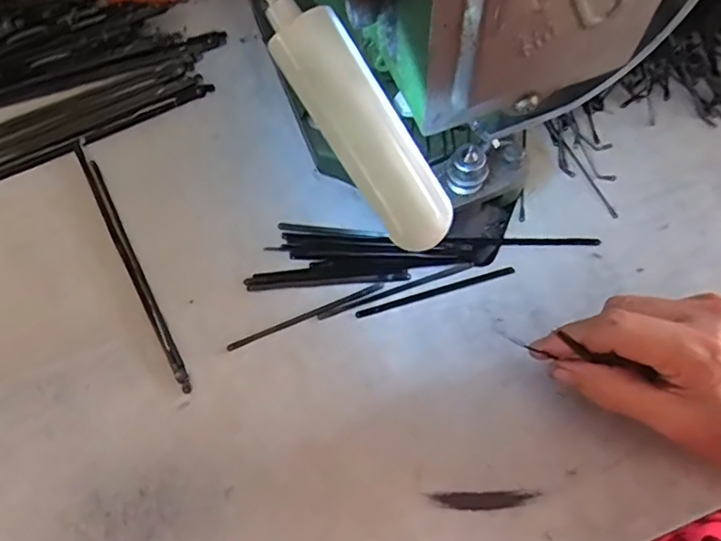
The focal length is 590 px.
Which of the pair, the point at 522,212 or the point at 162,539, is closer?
the point at 162,539

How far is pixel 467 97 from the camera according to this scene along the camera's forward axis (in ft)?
0.691

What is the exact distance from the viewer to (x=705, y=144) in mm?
387

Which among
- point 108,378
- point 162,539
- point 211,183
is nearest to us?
point 162,539

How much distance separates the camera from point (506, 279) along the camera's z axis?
0.358 m

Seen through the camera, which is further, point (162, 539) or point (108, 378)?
point (108, 378)

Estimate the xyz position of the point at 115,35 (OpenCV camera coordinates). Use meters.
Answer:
(-0.172, -0.166, 0.420)

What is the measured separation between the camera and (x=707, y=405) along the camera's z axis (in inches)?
10.45

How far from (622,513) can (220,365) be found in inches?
9.27

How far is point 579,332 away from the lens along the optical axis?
0.936ft

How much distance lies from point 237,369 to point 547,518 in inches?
7.48

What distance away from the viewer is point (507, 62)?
19.9 centimetres

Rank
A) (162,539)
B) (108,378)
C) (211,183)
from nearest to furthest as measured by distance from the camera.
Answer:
1. (162,539)
2. (108,378)
3. (211,183)

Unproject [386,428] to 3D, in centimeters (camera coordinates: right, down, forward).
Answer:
(1.5, 9.0, 33.5)

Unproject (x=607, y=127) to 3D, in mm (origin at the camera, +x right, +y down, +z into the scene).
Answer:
(164, -95, 386)

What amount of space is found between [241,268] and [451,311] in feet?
0.435

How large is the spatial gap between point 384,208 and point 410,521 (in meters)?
0.197

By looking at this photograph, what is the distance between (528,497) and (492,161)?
7.46 inches

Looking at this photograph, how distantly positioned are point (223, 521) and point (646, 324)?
239 mm

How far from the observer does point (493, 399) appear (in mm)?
335

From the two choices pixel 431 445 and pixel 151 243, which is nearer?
pixel 431 445

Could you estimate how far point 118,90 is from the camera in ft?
1.360

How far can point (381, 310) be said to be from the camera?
355 mm
